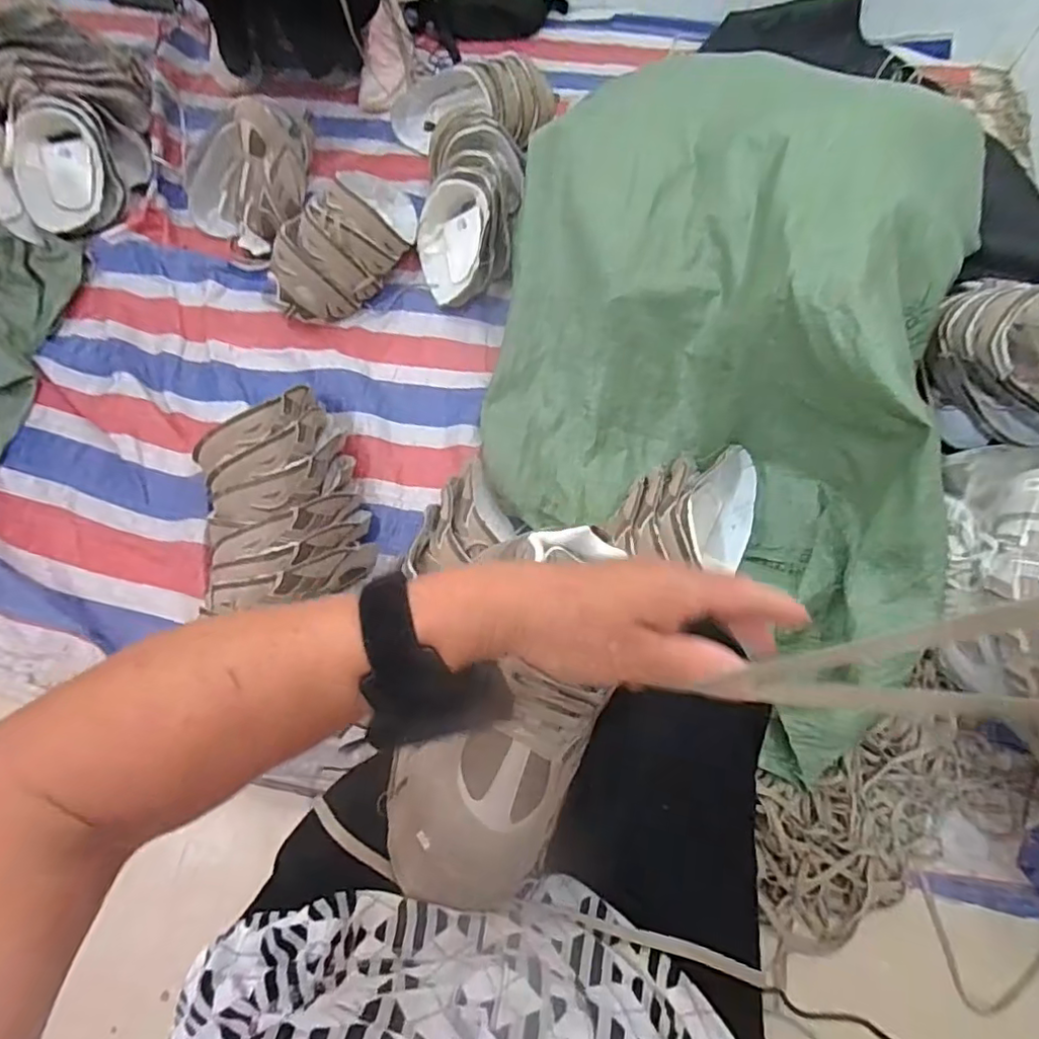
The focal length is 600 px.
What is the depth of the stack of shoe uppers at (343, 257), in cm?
105.7
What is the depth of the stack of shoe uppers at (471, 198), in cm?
109.3
